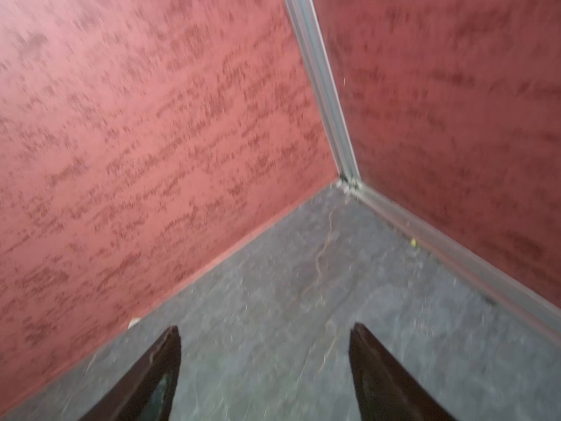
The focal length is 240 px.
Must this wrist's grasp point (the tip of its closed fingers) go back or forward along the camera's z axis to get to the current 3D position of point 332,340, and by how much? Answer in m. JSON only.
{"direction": "forward", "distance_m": 0.256}

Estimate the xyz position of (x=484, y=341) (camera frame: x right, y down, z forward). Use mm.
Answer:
(229, 138, 290)

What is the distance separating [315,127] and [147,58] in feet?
1.10

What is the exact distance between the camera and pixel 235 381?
0.37 meters

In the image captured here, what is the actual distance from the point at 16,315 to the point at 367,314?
26.70 inches

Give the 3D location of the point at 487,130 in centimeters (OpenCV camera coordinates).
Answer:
(21.8, -8.0, 26.7)

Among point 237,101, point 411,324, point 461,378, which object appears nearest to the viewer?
point 461,378

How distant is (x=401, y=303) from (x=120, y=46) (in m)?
0.53

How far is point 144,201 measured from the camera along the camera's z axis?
1.454 ft

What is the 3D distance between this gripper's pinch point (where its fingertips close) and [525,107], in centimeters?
29.4

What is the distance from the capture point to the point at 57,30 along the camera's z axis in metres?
0.29

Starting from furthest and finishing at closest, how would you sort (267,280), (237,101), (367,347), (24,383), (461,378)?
(24,383) → (267,280) → (237,101) → (461,378) → (367,347)

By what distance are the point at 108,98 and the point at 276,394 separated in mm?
481

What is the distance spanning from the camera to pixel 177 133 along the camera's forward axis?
411 mm

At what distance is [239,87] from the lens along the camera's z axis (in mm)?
419

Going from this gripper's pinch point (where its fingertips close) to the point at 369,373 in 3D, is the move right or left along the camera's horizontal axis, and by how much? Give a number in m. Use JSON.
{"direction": "right", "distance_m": 0.037}

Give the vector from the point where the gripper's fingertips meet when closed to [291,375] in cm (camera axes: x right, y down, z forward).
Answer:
(2.2, 17.0, 24.7)

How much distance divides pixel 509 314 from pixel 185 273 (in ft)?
1.85

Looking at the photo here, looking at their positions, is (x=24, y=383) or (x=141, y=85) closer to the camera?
(x=141, y=85)

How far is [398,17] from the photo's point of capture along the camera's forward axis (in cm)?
27.8

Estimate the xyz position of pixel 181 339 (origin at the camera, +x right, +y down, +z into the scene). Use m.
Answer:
(-0.195, 0.236, 0.454)

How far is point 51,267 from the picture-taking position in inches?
16.94

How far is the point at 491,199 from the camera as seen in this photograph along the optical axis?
12.32 inches

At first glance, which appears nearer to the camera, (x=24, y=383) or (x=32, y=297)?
(x=32, y=297)

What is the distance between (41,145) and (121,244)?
0.21 metres

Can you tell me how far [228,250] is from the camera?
0.57m

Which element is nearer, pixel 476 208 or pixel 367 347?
pixel 367 347
